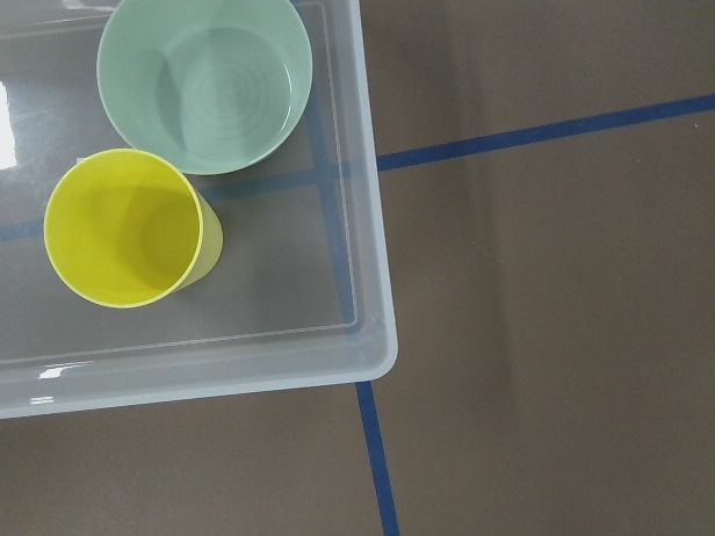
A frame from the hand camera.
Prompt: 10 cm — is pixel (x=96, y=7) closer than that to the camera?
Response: No

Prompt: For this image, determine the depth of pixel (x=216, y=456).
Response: Looks like 33.6 cm.

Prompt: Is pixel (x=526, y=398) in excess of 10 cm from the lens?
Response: Yes

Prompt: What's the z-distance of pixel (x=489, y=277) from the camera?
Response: I'd say 34.2 cm.

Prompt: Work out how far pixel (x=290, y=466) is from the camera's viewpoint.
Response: 33.7 cm, roughly.

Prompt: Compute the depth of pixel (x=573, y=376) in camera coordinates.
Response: About 34.1 cm from the camera.

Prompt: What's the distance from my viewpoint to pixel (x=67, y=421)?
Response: About 33.6 cm from the camera.

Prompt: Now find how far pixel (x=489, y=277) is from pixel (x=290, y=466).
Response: It's about 17.2 cm.

